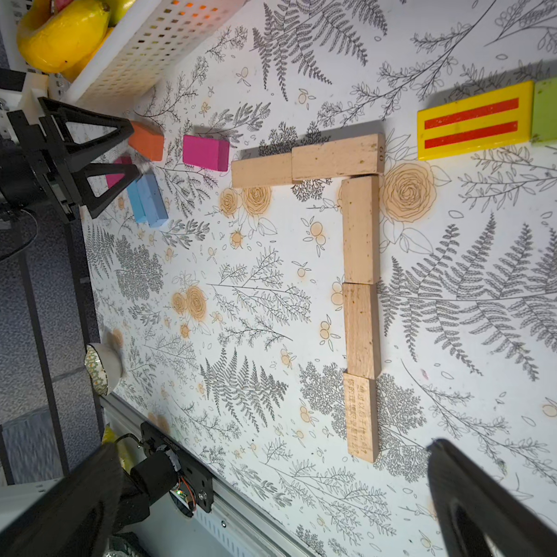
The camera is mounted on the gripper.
Q1. How far sideways must you move the gripper to be aligned with the yellow block at [488, 120] in millimeters?
A1. Right by 123 mm.

Q2. How far sideways must you move the gripper to be aligned with the pink block at [206, 153] in millimeters?
A2. Left by 71 mm.

Q3. How far sideways must you move the gripper to be aligned with the orange block at [147, 142] in millimeters?
A3. Left by 161 mm.

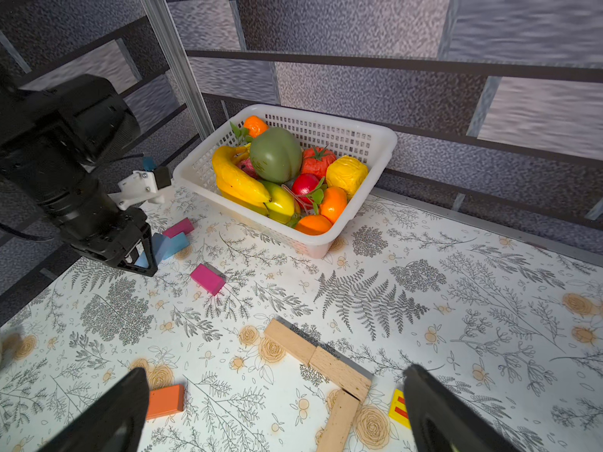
Q4. How far sideways must you move the gripper to be aligned with the pink block at [204, 276] in millimeters?
A4. Left by 125 mm.

Q5. How far sideways must you move the gripper to be aligned with the orange block at [165, 399] in millimeters?
A5. Left by 147 mm.

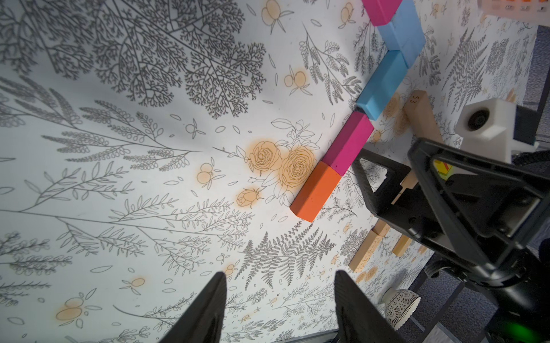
Q6. How far sideways must you move the gripper to be aligned with the orange block at [321, 182] in millimeters?
A6. Right by 46 mm.

Q7. How far sideways must you move the gripper to be aligned with the pink block at [358, 129] in millimeters?
A7. Right by 82 mm.

